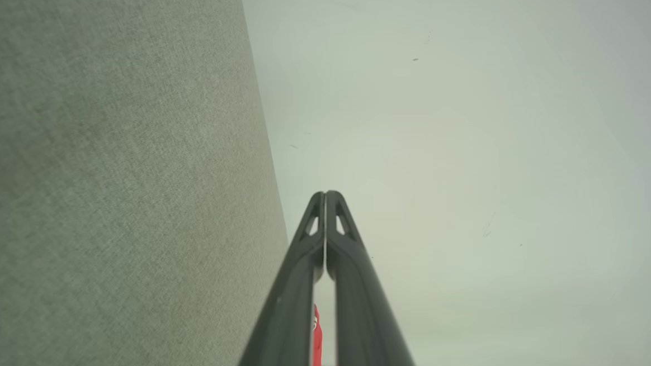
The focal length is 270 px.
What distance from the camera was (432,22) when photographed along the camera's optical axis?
0.468m

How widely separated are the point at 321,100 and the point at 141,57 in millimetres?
396

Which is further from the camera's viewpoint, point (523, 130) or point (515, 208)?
point (515, 208)

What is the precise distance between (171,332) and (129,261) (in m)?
0.079

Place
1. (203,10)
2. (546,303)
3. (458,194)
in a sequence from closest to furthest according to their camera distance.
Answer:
(203,10), (458,194), (546,303)

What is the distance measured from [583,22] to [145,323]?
2.316 feet

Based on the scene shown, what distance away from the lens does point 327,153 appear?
604 millimetres

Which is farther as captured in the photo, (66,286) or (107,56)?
(107,56)

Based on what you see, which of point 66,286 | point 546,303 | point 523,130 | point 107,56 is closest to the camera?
point 66,286

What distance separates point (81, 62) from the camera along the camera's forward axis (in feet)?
0.427

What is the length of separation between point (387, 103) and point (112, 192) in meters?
0.489

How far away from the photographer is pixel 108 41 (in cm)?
14.6

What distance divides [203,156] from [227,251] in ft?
0.408

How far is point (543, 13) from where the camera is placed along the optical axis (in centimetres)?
43.4

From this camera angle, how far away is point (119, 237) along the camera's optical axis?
0.507ft

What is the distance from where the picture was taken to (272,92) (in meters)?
0.533

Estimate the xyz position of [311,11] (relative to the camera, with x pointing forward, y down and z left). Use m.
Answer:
(0.459, -0.289, 0.023)

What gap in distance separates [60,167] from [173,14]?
0.153 meters

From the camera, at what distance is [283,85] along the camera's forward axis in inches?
20.72

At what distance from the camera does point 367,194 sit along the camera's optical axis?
25.28 inches

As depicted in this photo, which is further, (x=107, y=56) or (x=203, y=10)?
(x=203, y=10)

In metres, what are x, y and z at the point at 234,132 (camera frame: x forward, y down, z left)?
(0.352, -0.065, 0.118)

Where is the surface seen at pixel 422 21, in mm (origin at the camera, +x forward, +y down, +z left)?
(467, -276, -166)
